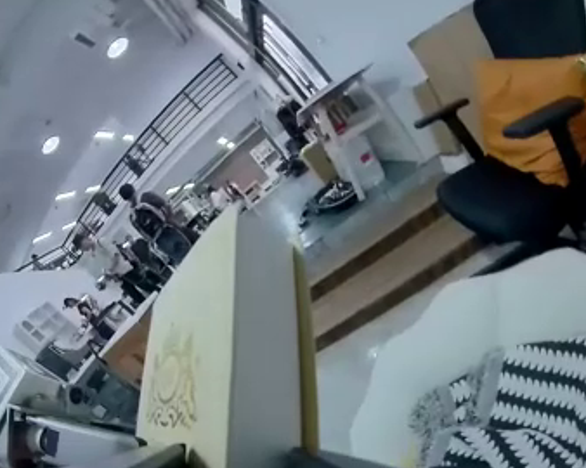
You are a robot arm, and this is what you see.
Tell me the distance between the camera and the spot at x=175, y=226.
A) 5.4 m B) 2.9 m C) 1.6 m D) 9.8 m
B

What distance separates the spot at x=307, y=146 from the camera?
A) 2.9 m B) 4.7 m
A

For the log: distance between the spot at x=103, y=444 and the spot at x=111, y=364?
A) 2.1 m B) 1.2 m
A

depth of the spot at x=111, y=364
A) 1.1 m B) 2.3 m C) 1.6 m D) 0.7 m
C

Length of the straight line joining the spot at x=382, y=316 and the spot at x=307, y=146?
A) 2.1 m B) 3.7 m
A

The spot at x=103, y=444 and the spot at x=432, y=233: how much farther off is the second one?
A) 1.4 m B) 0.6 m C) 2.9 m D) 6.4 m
A

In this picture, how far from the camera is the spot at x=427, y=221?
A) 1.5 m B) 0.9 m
A

